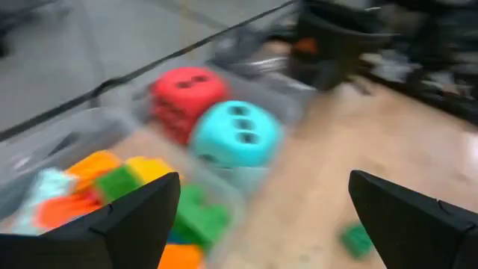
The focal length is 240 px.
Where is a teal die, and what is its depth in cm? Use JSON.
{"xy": [236, 137], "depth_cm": 25.6}
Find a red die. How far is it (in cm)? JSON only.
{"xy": [190, 88], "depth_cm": 30.0}
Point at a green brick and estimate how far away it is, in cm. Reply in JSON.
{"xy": [118, 182], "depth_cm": 22.5}
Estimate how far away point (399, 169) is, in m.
0.39
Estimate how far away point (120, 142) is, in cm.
31.7
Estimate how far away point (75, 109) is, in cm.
145.9
